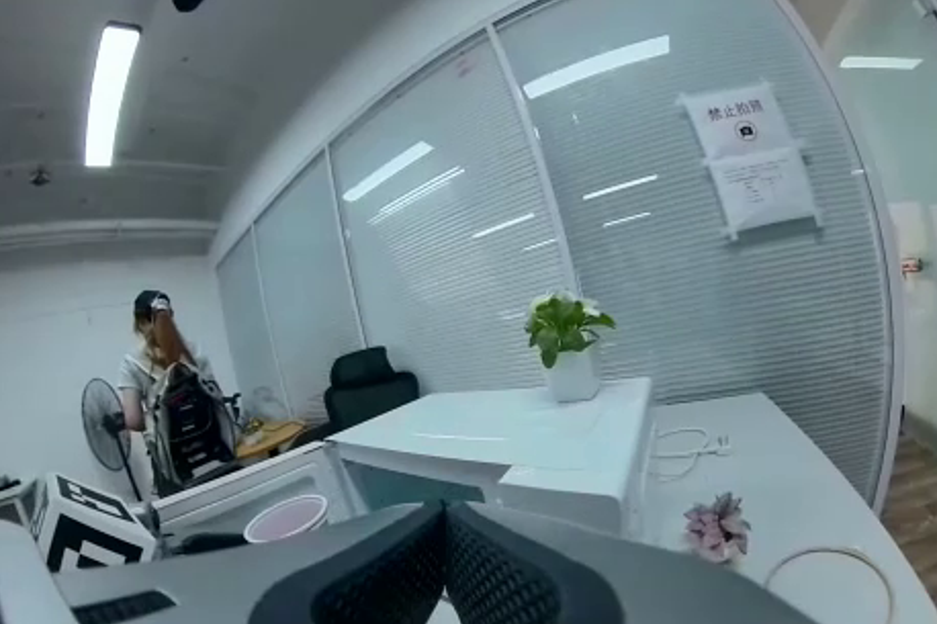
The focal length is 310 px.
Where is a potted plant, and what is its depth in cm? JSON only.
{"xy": [563, 324], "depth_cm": 36.3}
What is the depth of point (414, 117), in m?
1.312
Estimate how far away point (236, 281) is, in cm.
260.5
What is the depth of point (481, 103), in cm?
112.3
